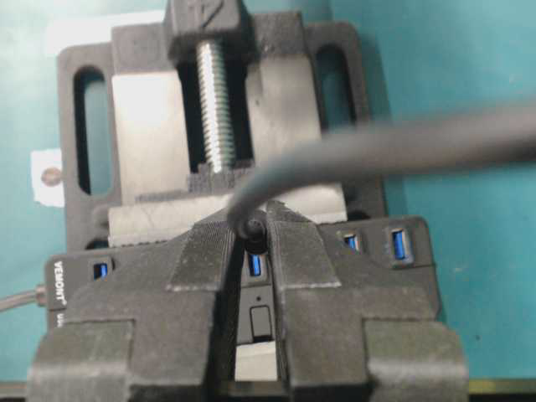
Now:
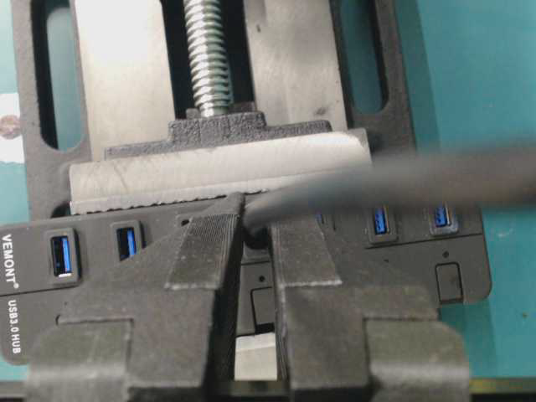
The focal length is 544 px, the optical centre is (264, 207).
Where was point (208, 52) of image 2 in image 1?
[217, 120]
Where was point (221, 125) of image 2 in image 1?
[227, 178]
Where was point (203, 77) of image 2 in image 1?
[213, 141]
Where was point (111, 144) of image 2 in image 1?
[139, 192]
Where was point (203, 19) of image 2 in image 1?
[214, 95]
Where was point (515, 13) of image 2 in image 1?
[464, 90]
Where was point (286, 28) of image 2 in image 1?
[278, 103]
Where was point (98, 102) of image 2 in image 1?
[129, 159]
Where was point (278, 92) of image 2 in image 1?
[272, 152]
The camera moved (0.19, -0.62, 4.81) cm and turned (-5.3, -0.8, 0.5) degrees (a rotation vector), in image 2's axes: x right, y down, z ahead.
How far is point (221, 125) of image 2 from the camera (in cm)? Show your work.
Same point in image 1: (227, 178)
Lens distortion: small
Without the rotation = (227, 178) rotated by (5.3, 0.8, -0.5) degrees = (234, 127)
Shift in x = 234 − 221 = 13 px
Pixels from centre = 234 − 264 = -30 px
Depth = (focal length × move right − pixels from centre × move ahead) ÷ shift = (544 × 0.19 − (-30) × 4.81) ÷ 13 = (103.36 − (-144.3)) ÷ 13 = 247.66 ÷ 13 = 19.1 cm
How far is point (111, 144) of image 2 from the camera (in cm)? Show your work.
Same point in image 1: (139, 192)
Lens distortion: small
Without the rotation = (139, 192) rotated by (5.3, 0.8, -0.5) degrees = (146, 143)
Shift in x = 146 − 111 = 35 px
Pixels from centre = 146 − 264 = -118 px
Depth = (focal length × move right − pixels from centre × move ahead) ÷ shift = (544 × 0.19 − (-118) × 4.81) ÷ 35 = (103.36 − (-567.58)) ÷ 35 = 670.94 ÷ 35 = 19.2 cm
